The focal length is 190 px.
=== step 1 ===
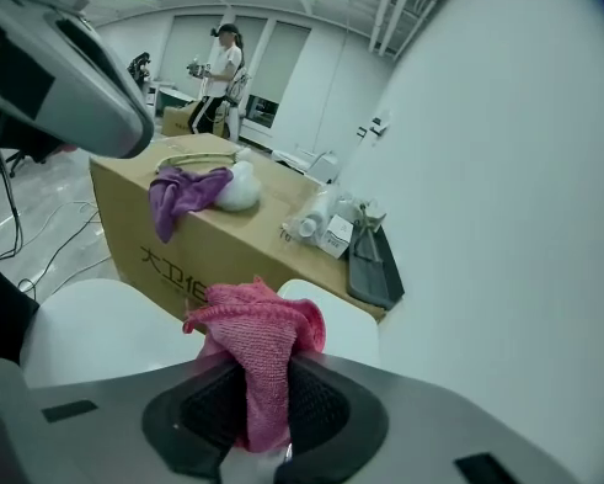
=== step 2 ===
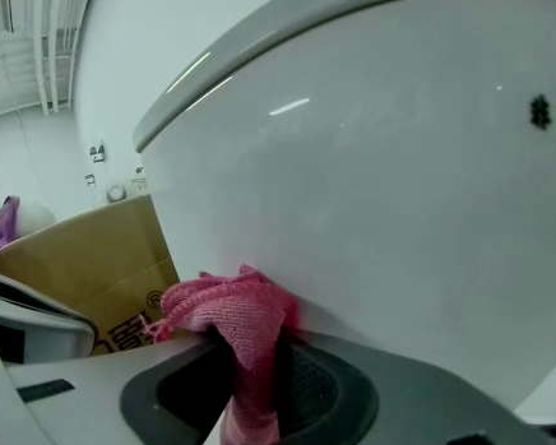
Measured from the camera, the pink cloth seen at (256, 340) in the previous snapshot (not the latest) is 3.1 inches away.
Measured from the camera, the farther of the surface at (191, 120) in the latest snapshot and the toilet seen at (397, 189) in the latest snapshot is the surface at (191, 120) in the latest snapshot.
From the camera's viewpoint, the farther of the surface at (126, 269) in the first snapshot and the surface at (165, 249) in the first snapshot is the surface at (126, 269) in the first snapshot.
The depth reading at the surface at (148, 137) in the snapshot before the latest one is 2.5 inches.
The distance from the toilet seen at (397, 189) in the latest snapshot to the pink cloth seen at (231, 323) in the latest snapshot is 3.3 inches.
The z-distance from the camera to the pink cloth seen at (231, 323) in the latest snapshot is 3.0 inches.
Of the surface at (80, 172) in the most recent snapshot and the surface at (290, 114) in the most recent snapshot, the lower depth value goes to the surface at (290, 114) in the most recent snapshot.
